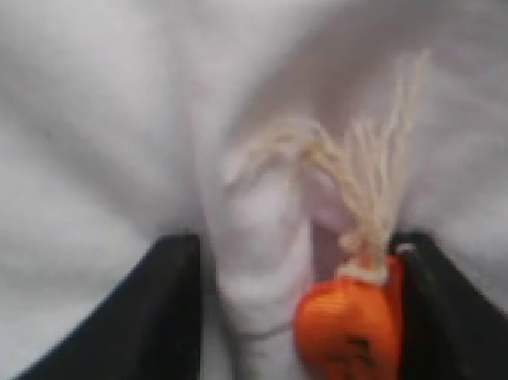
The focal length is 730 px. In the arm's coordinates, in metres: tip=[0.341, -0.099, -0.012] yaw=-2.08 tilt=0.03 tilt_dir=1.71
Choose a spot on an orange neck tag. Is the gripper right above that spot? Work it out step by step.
Orange neck tag: at (349, 353)
Spot straight below the gripper: (300, 291)
Gap right in the image ~ 0.007 m
Gap up in the image ~ 0.003 m
Image right, in the arm's axes = (cos(yaw), sin(yaw)) = (cos(-2.08), sin(-2.08)) = (-0.487, -0.873)
Image up, in the arm's axes = (-sin(yaw), cos(yaw)) = (0.873, -0.487)
Move = gap right * image right + gap up * image up = 0.007 * (-0.487, -0.873) + 0.003 * (0.873, -0.487) = (-0.001, -0.008) m
New position = tip + move = (0.341, -0.099) + (-0.001, -0.008) = (0.340, -0.107) m
Length of the move = sqrt((-0.001)**2 + (-0.008)**2) = 0.008 m
Lined up (within 0.02 m)? 0.008 < 0.02, so yes
